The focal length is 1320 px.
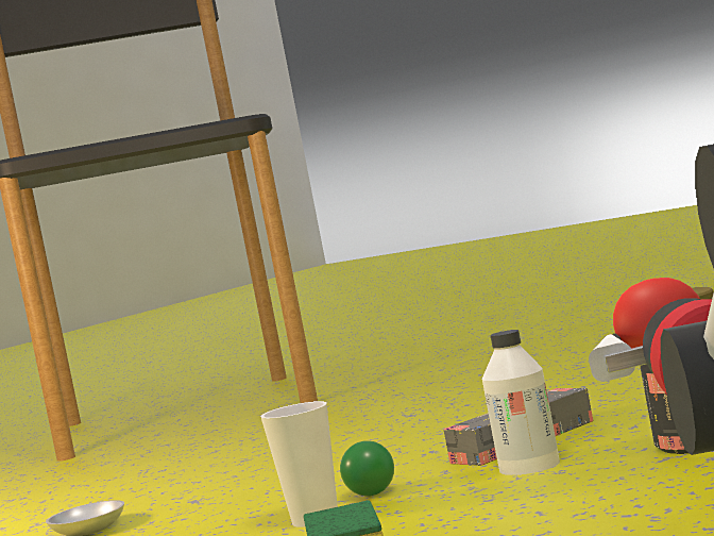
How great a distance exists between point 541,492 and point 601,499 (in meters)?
0.079

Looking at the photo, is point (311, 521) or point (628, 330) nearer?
point (628, 330)

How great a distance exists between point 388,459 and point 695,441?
0.708 meters

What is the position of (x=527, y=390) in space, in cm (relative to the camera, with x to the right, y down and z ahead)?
(17.2, 12.4, 132.2)

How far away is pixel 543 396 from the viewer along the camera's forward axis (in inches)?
52.52

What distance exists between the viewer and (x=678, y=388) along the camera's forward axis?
2.249ft

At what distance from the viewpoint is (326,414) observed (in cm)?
129.7

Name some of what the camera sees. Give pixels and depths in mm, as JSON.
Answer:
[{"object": "ball", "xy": [367, 468], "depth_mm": 1339}, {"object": "bowl", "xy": [79, 528], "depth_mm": 1425}, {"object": "bottle", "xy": [519, 408], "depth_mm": 1322}, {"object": "cup", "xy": [302, 457], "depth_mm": 1277}]

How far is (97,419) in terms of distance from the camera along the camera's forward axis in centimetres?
238.6

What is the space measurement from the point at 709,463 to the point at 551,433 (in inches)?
6.81

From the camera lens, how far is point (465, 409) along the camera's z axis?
1.753 metres

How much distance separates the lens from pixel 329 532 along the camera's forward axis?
1086mm

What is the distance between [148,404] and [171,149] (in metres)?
0.629

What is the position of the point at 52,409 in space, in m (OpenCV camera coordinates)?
(-0.458, 0.213, 1.988)

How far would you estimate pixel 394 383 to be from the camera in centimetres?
211.6

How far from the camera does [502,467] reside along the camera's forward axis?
1345 millimetres
